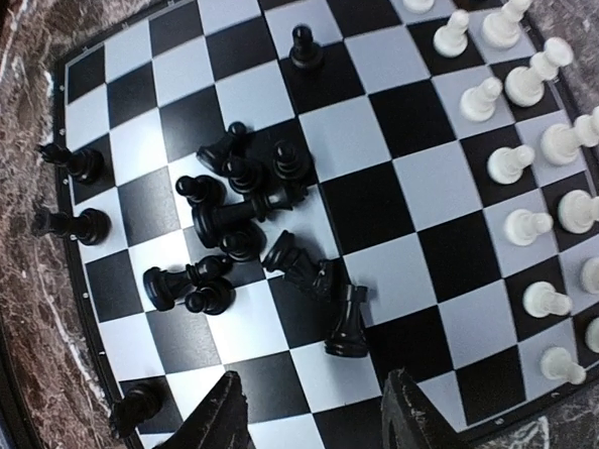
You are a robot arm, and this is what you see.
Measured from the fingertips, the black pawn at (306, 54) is 0.13 m away.
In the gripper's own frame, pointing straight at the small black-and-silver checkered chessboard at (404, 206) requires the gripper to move up.
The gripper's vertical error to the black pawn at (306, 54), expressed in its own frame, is 0.09 m up.
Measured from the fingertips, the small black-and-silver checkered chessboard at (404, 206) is 0.08 m away.
